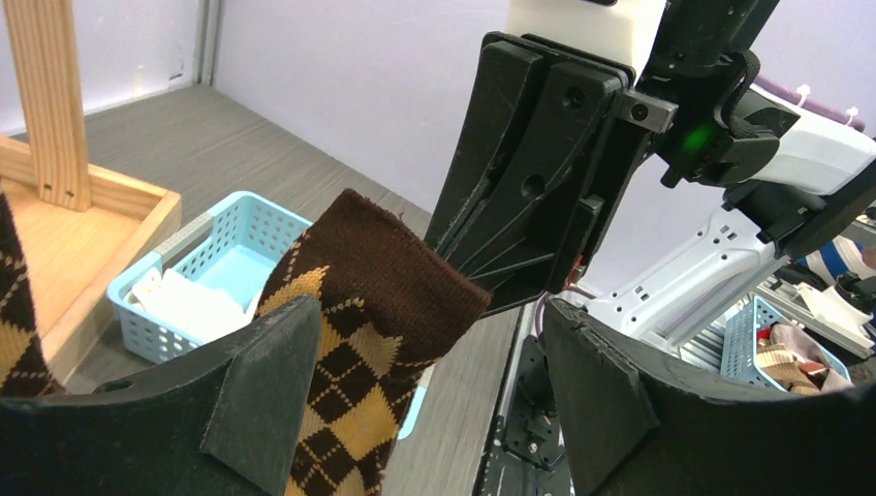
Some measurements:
Robot, how far are your fingertips from the argyle sock @ (403, 305) (metres)?

around 0.010 meters

